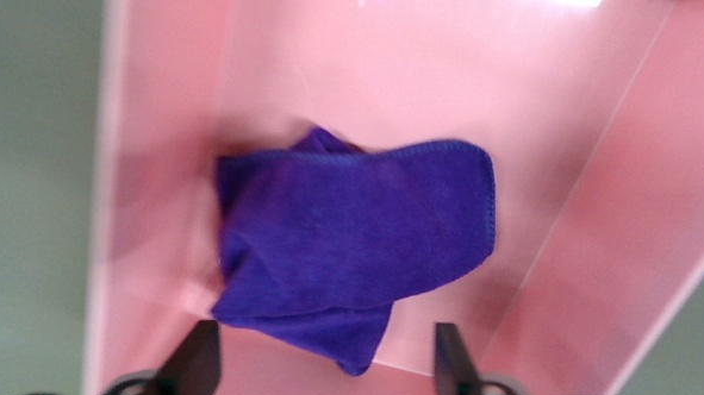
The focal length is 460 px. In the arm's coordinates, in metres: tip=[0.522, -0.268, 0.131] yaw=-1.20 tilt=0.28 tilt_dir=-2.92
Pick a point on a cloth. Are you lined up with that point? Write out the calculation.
Cloth: pixel (353, 236)
Going straight down, the gripper lands at: (347, 210)
Error right in the picture ~ 0.003 m
Error up in the picture ~ -0.016 m
Picture right, in the arm's axes = (cos(yaw), sin(yaw)) = (cos(-1.20), sin(-1.20)) = (0.362, -0.932)
Picture up, in the arm's axes = (-sin(yaw), cos(yaw)) = (0.932, 0.362)
Move = error right * picture right + error up * picture up = 0.003 * (0.362, -0.932) + (-0.016) * (0.932, 0.362) = (-0.014, -0.009) m
Goal = tip + move = (0.522, -0.268) + (-0.014, -0.009) = (0.508, -0.277) m
Distance to move = sqrt((-0.014)**2 + (-0.009)**2) = 0.017 m
Lined up (within 0.02 m)? 0.017 < 0.02, so yes
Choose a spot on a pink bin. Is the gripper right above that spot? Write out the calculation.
Pink bin: pixel (597, 183)
Going straight down, the gripper lands at: (347, 210)
Error right in the picture ~ 0.143 m
Error up in the picture ~ 0.011 m
Picture right, in the arm's axes = (cos(yaw), sin(yaw)) = (cos(-1.20), sin(-1.20)) = (0.362, -0.932)
Picture up, in the arm's axes = (-sin(yaw), cos(yaw)) = (0.932, 0.362)
Move = error right * picture right + error up * picture up = 0.143 * (0.362, -0.932) + 0.011 * (0.932, 0.362) = (0.062, -0.129) m
Goal = tip + move = (0.522, -0.268) + (0.062, -0.129) = (0.584, -0.397) m
Distance to move = sqrt(0.062**2 + (-0.129)**2) = 0.143 m
Lined up (within 0.02 m)? 0.143 >= 0.02, so no
